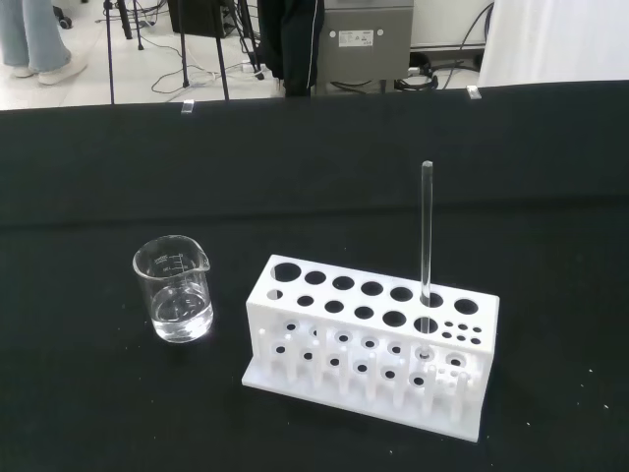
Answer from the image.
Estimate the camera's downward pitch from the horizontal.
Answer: 40°.
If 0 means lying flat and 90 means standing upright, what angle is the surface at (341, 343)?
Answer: 87°.
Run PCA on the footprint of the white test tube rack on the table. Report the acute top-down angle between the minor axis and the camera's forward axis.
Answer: 17°.
